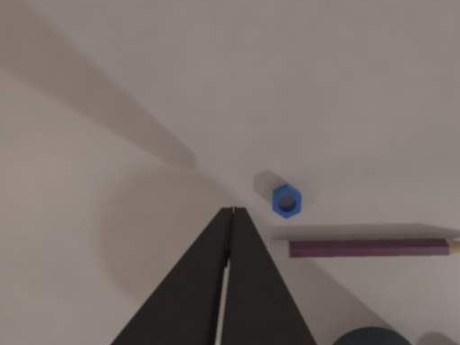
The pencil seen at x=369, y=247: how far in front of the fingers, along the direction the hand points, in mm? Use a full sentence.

The pencil seen at x=369, y=247 lies ahead of the gripper tips, along the gripper axis, by 9 millimetres.

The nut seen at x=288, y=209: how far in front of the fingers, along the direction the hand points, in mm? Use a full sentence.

The nut seen at x=288, y=209 lies ahead of the gripper tips, along the gripper axis, by 16 millimetres.

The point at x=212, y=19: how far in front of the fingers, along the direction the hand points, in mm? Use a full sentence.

The point at x=212, y=19 lies ahead of the gripper tips, along the gripper axis, by 25 millimetres.

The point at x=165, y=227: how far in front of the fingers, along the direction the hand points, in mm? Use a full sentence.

The point at x=165, y=227 lies ahead of the gripper tips, along the gripper axis, by 23 millimetres.

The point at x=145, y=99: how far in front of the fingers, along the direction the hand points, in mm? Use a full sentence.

The point at x=145, y=99 lies ahead of the gripper tips, along the gripper axis, by 25 millimetres.

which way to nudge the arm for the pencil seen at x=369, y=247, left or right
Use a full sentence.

To center on the pencil seen at x=369, y=247, the arm must translate right.

